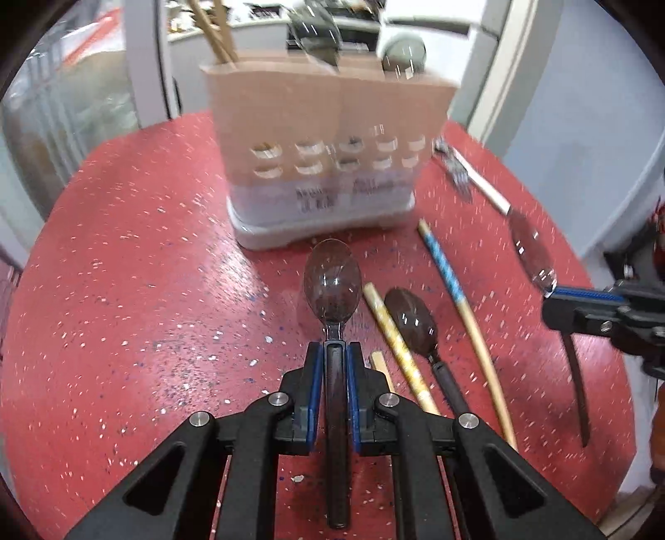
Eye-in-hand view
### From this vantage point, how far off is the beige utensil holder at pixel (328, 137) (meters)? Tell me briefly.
Looks like 0.107 meters.

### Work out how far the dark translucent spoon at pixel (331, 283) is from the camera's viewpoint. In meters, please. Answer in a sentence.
It's 0.129 meters away.

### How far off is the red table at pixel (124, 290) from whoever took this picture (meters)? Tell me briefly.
Roughly 0.145 meters.

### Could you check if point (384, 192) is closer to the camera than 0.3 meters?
Yes.

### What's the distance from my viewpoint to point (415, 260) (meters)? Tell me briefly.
Close to 0.185 meters.

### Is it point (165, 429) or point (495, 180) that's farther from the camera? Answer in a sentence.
That would be point (495, 180).

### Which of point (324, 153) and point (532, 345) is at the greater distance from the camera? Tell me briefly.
Point (532, 345).

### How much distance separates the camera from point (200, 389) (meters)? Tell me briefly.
Around 0.120 meters.

